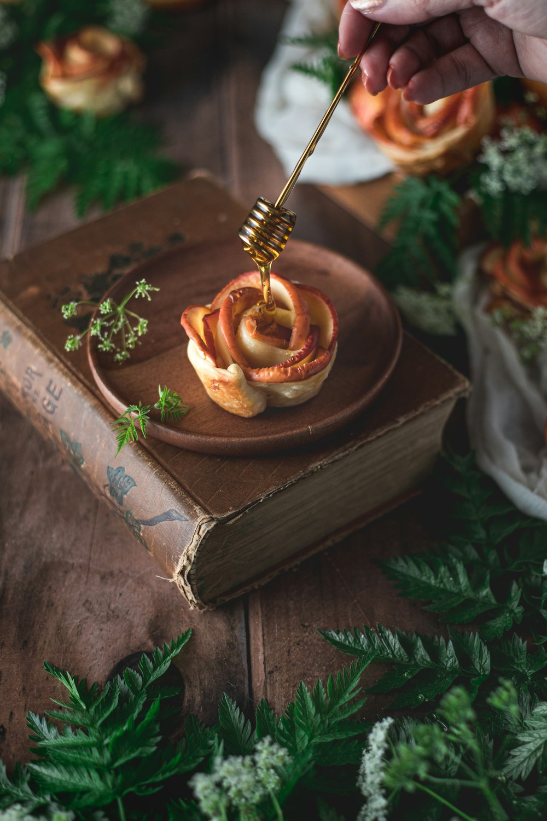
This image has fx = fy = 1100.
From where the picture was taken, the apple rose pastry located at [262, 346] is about 21 inches away.
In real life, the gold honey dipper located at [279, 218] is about 6 inches long.
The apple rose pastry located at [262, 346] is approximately 3 inches in width.
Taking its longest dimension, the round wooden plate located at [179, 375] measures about 6 inches.
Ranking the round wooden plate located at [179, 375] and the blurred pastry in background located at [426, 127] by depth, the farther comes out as the blurred pastry in background.
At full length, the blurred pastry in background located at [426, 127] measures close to 3 inches.
